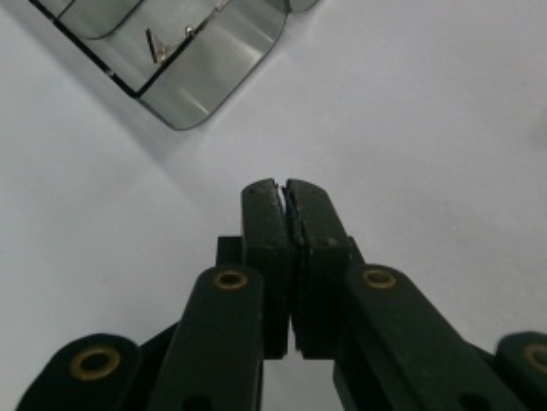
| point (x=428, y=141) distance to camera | 14.6cm |
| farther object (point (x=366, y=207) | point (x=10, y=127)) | Point (x=10, y=127) |
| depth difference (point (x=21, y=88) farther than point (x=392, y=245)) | 3.6cm |
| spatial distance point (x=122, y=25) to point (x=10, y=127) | 6.7cm |
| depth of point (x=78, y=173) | 16.6cm |
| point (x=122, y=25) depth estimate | 17.2cm |
